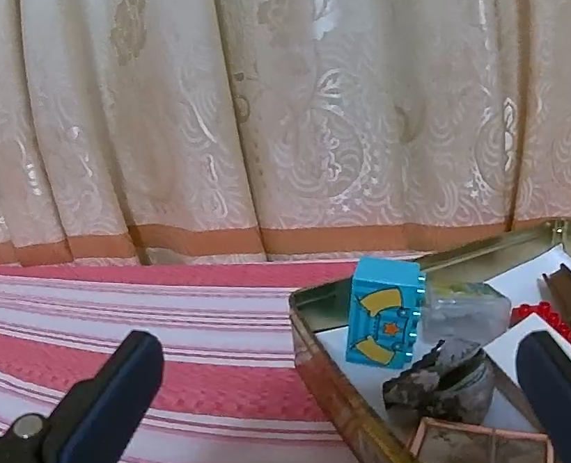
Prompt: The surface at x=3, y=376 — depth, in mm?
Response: 277 mm.

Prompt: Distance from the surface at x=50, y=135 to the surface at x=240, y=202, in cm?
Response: 22.8 cm.

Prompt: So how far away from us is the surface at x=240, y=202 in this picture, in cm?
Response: 43.8 cm.

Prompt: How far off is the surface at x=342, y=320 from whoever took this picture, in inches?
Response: 11.9 in.

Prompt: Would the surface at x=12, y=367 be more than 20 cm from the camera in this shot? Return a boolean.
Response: True

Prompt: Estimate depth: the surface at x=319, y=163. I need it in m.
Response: 0.418 m.

